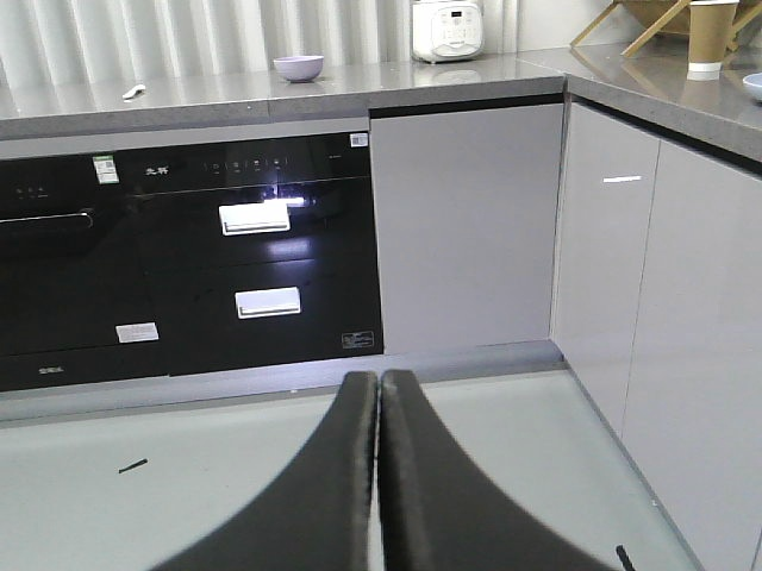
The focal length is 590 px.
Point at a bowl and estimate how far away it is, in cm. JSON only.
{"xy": [298, 68], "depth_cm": 150.1}
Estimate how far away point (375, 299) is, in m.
1.564
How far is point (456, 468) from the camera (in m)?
0.082
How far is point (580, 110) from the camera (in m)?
1.305
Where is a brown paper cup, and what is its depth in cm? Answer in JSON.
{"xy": [712, 17], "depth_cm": 117.5}
